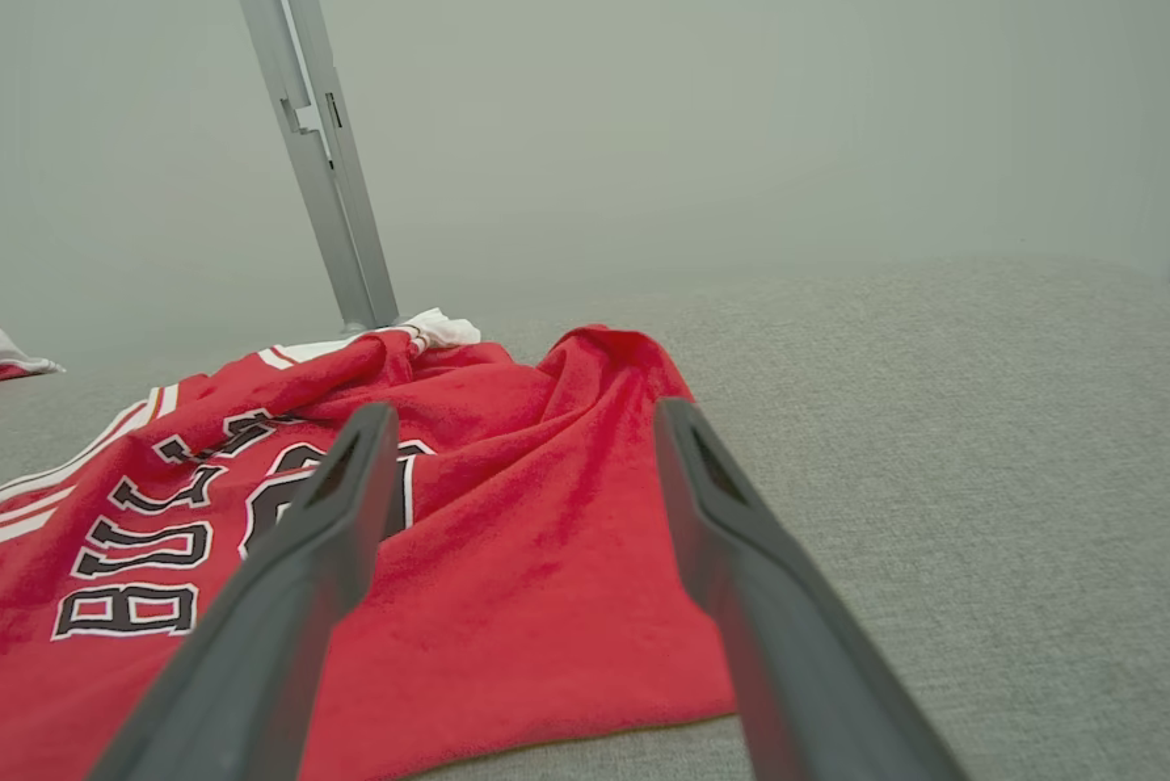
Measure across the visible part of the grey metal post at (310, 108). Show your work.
Physical size ≈ 7.5 cm
Edge pixels: (277, 118), (342, 99)
Size in the image = √((342 - 277)² + (118 - 99)²) = 68 px
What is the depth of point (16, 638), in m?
0.248
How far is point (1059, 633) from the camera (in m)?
0.192
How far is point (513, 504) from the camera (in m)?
0.255
